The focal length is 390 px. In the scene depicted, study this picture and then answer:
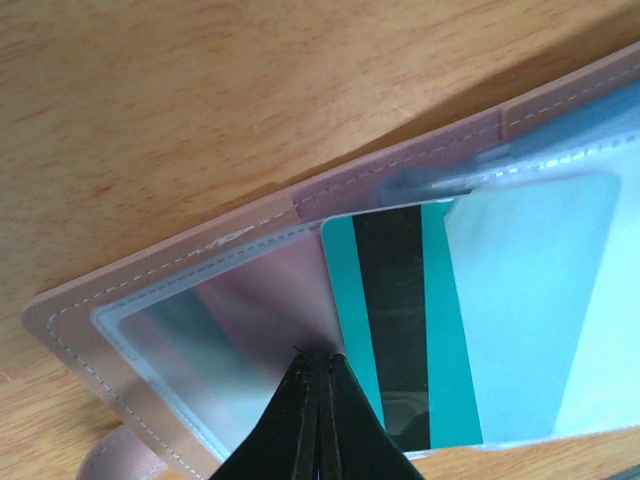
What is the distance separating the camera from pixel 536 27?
7.2 cm

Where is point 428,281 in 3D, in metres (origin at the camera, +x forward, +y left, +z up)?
(0.086, -0.025, -0.010)

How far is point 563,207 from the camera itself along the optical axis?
0.268 feet

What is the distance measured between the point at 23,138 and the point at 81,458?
3.38 inches

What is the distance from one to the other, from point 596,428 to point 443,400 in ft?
0.193

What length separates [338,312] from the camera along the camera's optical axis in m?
0.088

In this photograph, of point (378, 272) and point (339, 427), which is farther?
point (378, 272)

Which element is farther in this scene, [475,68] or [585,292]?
[585,292]

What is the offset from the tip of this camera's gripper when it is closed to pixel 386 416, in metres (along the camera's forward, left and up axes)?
(0.012, -0.019, -0.016)

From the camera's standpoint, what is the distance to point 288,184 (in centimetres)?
7.7

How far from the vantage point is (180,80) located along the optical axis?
0.064 meters

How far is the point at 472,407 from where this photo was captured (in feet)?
0.363

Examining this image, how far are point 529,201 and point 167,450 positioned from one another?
110 millimetres

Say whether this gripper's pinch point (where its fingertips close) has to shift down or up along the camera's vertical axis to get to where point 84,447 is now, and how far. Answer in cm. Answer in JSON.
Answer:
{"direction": "down", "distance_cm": 2.1}

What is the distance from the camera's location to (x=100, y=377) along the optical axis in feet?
0.293

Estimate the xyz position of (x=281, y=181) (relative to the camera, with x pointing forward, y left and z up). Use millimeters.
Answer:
(76, 7, 11)

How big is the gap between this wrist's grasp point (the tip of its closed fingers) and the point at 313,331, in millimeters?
13

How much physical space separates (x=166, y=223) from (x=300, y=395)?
41 mm

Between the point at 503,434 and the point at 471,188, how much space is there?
0.089m

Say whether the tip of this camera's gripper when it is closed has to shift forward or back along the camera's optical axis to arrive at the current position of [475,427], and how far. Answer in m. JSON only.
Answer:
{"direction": "forward", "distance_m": 0.021}

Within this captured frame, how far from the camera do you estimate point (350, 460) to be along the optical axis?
0.052 meters

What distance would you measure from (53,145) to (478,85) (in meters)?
0.077

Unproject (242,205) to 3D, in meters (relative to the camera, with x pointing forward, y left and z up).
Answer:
(0.077, 0.015, 0.006)

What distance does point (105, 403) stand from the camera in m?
0.094
